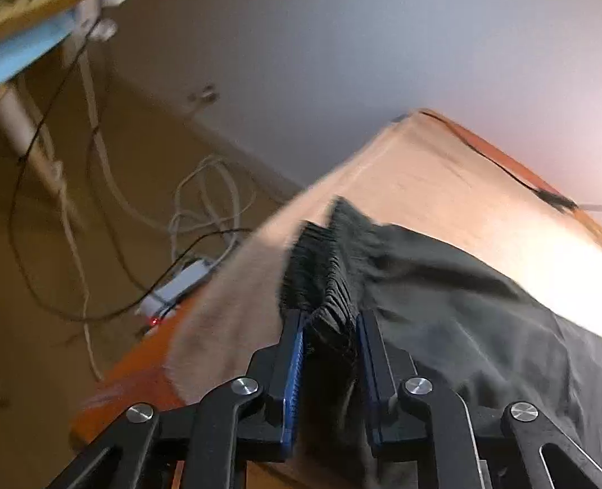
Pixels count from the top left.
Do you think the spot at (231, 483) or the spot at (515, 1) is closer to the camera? the spot at (231, 483)
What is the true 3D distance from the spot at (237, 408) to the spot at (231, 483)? approx. 0.9 in
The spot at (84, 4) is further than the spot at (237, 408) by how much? approx. 7.5 in
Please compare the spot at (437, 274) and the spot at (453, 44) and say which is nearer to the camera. the spot at (437, 274)
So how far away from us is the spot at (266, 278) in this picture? approx. 7.6 in
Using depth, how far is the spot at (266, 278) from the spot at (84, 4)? approx. 15.2 in
